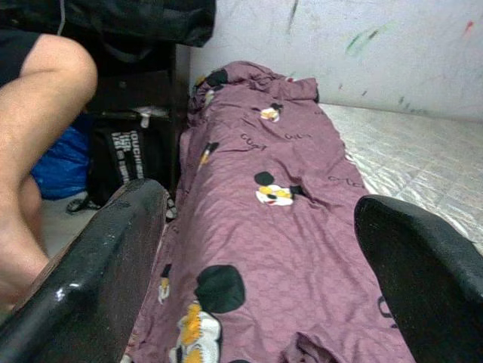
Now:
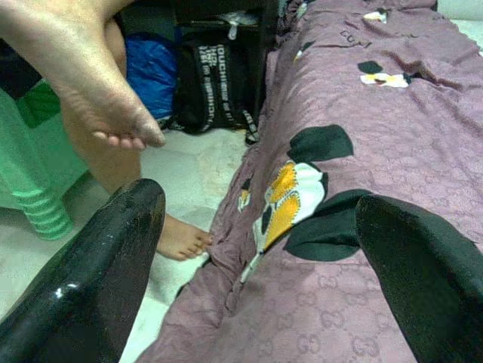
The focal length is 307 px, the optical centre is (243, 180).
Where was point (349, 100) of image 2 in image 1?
[245, 228]
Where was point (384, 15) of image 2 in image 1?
[277, 112]
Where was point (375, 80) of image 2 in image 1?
[268, 196]
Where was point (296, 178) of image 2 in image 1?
[201, 327]
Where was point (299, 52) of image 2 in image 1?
[207, 151]
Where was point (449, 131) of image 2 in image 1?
[318, 260]
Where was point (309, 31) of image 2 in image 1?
[215, 127]
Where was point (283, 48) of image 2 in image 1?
[194, 132]
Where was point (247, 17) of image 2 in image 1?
[158, 110]
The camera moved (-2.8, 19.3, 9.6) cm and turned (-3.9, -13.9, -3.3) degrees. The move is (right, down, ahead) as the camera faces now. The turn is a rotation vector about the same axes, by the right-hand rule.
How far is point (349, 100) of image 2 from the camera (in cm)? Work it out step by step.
In image 1: (245, 228)
Lens distortion: small
With the camera's turn undone = (245, 228) rotated by (3.9, 13.9, 3.3) degrees = (318, 210)
Disparity in y = 210 - 100 = 110 px
Pixels from centre = 210 - 180 = 30 px
Depth = (focal length * move down - pixels from centre * move ahead) / disparity = (307 * 19.3 - 30 * 9.6) / 110 = (5925.1 - 288) / 110 = 5637.1 / 110 = 51.2 cm
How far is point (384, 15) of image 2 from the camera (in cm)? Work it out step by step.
In image 1: (277, 112)
Lens distortion: small
With the camera's turn undone = (277, 112) rotated by (3.9, 13.9, 3.3) degrees = (362, 89)
Disparity in y = 89 - 15 = 74 px
Pixels from centre = 89 - 180 = -91 px
Depth = (focal length * move down - pixels from centre * move ahead) / disparity = (307 * 19.3 - (-91) * 9.6) / 74 = (5925.1 - (-873.6)) / 74 = 6798.7 / 74 = 91.9 cm
